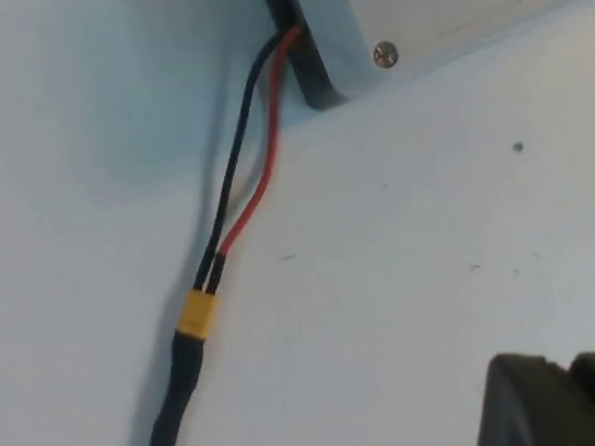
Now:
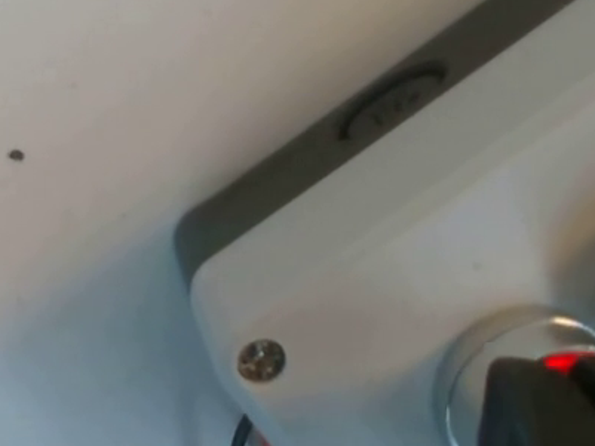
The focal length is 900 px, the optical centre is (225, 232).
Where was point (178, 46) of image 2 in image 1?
out of view
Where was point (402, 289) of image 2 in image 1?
out of view
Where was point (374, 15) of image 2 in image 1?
out of view
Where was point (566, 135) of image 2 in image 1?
out of view
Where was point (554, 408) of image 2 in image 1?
on the gripper
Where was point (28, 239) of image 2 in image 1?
out of view
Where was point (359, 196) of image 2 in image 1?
out of view
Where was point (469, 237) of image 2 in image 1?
out of view
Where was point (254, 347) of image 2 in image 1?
out of view
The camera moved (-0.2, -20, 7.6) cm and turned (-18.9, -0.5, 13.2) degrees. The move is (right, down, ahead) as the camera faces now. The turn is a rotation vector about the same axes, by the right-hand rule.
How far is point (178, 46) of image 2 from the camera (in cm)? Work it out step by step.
Same point in image 1: out of view, so can't triangulate
Depth ~ 18.7 cm
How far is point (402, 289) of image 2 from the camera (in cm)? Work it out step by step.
Same point in image 1: out of view, so can't triangulate
Depth ~ 13.3 cm
